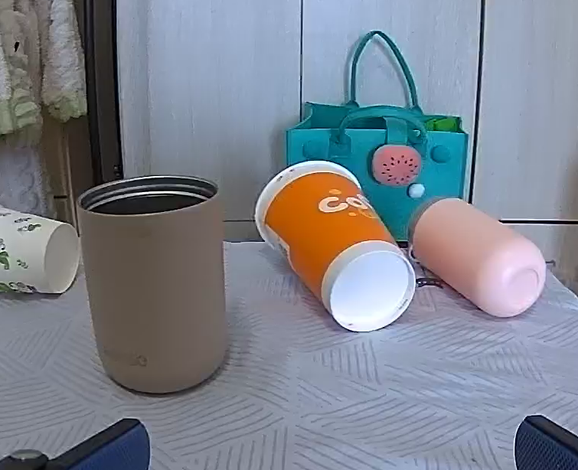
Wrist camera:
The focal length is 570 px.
**Distance, the orange cup @ [335, 247] to the point at [113, 336], in centimeters?**
~14.8 cm

**Tell me how far into the scene the tan tumbler sits, measured from the camera. Give it in centimeters.**
~26.9 cm

**Locate the pink cup and estimate the distance from the camera (centimeters).**
[477, 259], 37.3 cm

**depth from camera for the point at [81, 184]
Give it in centimeters.**
~130.3 cm

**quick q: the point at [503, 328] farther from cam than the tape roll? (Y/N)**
No tape roll in this image

**Point to a teal felt bag, then give the depth in centimeters.**
[377, 159], 88.2 cm

